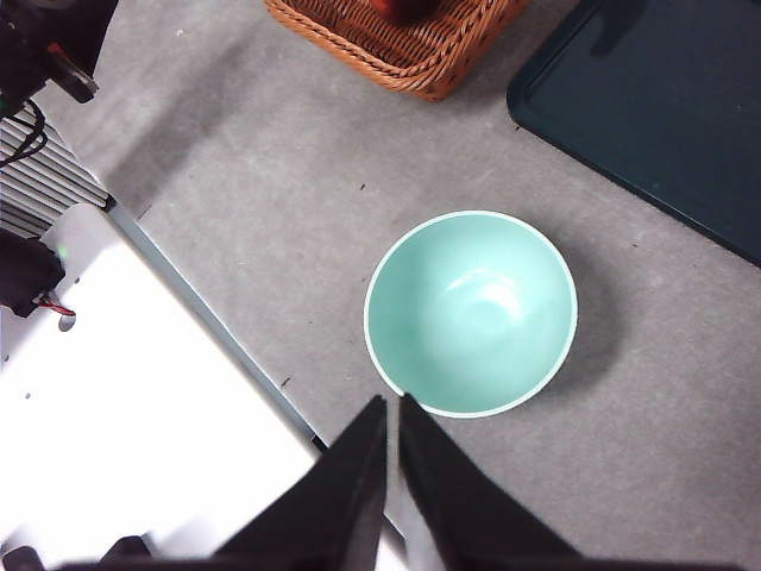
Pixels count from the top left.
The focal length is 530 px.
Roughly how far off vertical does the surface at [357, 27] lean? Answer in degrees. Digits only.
89

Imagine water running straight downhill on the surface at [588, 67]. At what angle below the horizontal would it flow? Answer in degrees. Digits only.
1

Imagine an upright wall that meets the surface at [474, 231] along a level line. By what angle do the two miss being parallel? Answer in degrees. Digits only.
16

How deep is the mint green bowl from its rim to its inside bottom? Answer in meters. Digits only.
0.058

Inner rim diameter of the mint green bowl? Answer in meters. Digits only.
0.110

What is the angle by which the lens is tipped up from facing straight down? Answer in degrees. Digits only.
28

